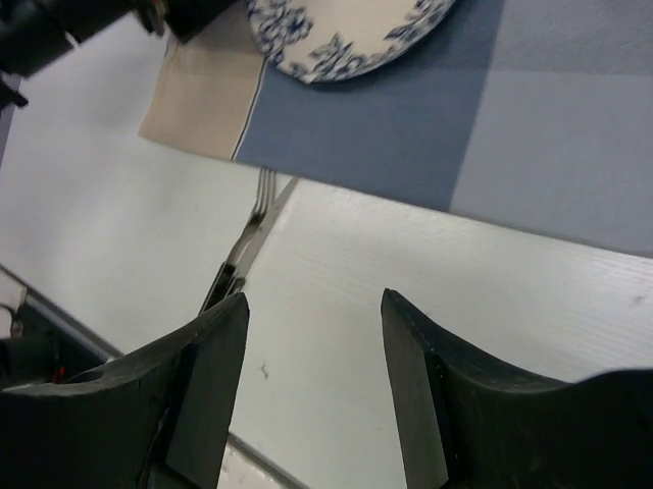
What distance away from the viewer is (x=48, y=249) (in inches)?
21.56

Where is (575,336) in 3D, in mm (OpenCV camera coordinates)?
(159, 57, 257)

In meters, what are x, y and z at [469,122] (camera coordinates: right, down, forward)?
(0.103, -0.091, 0.294)

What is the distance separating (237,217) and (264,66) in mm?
147

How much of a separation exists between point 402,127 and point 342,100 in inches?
2.44

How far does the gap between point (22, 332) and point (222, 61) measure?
0.468 m

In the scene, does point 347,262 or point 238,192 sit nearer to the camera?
point 347,262

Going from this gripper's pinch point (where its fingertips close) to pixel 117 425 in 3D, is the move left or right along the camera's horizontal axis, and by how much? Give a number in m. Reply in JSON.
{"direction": "left", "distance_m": 0.026}

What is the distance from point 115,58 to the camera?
50.2 centimetres

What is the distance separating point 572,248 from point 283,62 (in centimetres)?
27.8

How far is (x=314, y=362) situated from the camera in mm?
344

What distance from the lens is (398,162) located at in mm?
317

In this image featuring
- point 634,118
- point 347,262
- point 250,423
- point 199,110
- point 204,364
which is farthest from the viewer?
point 199,110

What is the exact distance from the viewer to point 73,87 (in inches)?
21.39

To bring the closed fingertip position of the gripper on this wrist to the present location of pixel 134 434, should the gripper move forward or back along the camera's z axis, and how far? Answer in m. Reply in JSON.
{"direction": "back", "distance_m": 0.086}

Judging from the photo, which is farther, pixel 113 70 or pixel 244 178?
pixel 113 70

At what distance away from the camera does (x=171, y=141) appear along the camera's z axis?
0.442m

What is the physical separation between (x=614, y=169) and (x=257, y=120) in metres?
0.291

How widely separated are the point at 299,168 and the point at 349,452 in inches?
9.58

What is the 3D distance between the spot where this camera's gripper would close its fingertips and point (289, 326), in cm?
21.9

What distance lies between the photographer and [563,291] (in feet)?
0.857

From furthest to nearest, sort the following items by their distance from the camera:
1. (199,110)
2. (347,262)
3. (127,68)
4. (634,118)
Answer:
(127,68), (199,110), (347,262), (634,118)

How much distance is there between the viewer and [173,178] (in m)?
0.440

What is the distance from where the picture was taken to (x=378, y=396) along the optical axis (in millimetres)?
313

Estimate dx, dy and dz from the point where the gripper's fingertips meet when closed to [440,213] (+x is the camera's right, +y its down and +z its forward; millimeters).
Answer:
(89, -45, 153)

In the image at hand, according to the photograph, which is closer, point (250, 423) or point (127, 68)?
point (250, 423)

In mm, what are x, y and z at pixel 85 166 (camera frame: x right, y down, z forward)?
(-316, -106, 519)
